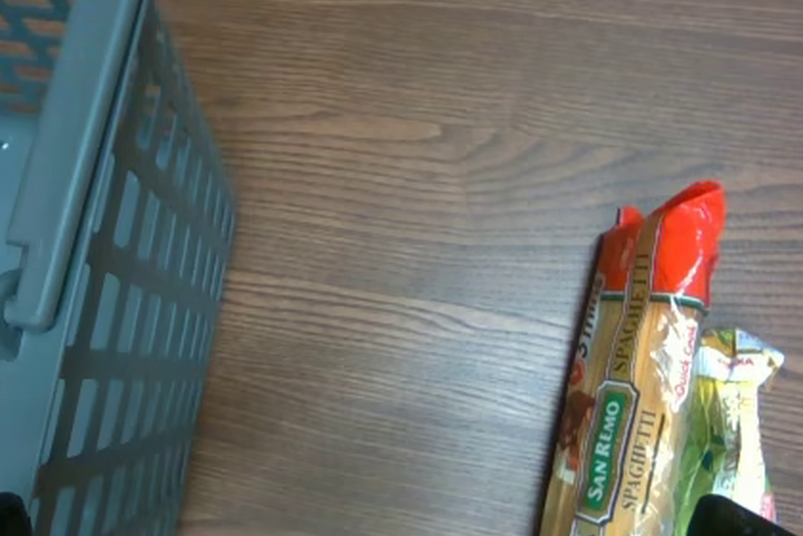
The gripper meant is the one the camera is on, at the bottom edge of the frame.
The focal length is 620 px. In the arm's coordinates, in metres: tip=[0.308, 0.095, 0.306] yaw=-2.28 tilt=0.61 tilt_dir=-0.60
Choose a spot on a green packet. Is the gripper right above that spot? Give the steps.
Green packet: pixel (737, 362)
Where the gripper would land: (381, 435)
Gap right in the image ≈ 0.201 m
Gap up in the image ≈ 0.044 m
Image right, in the arm's axes = (cos(yaw), sin(yaw)) = (cos(-2.28), sin(-2.28)) = (-0.651, -0.759)
Image up, in the arm's axes = (-sin(yaw), cos(yaw)) = (0.759, -0.651)
Move = gap right × image right + gap up × image up = 0.201 × (-0.651, -0.759) + 0.044 × (0.759, -0.651) = (-0.097, -0.181) m
New position = tip + move = (0.308, 0.095) + (-0.097, -0.181) = (0.211, -0.086) m
Distance to move = √((-0.097)² + (-0.181)²) = 0.205 m
Lined up (within 0.02 m)? 0.205 ≥ 0.02, so no
